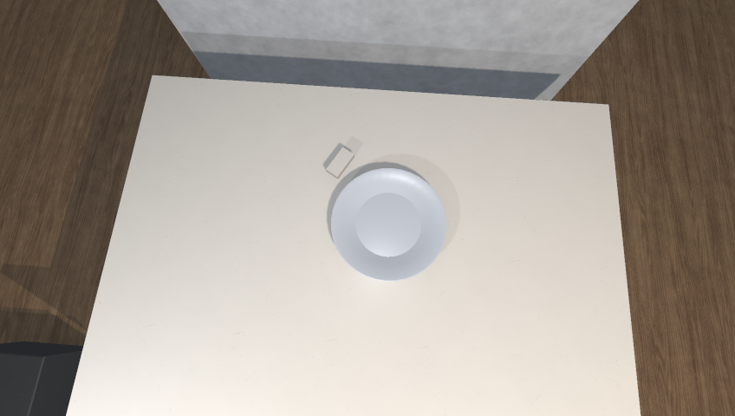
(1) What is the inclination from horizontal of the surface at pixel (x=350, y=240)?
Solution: ~19°
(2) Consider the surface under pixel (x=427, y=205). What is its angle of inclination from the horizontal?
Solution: ~19°
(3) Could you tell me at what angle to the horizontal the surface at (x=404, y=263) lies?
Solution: ~19°
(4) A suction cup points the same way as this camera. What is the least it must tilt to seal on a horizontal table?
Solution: ~15°
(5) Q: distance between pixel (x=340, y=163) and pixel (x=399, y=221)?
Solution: ~7.1 inches
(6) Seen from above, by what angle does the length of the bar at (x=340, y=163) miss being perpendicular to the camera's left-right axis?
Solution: ~35°
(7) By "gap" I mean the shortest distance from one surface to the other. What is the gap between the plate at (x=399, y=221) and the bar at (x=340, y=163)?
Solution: ~1.1 inches
